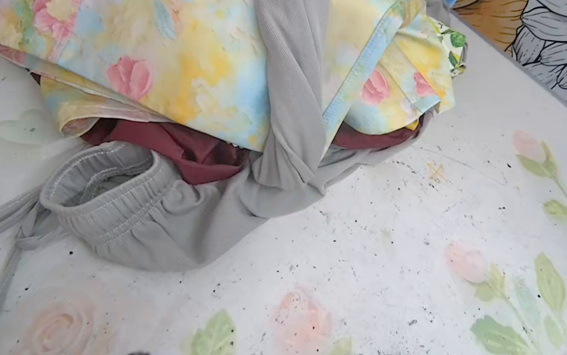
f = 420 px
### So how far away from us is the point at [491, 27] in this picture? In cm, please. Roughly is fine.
62 cm.

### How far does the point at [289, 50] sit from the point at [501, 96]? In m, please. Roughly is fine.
0.35 m.

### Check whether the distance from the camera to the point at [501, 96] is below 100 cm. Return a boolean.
True

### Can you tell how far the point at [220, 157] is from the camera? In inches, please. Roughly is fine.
13 in.

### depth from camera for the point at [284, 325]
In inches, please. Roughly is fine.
12 in.

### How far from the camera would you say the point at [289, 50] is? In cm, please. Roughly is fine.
28 cm.

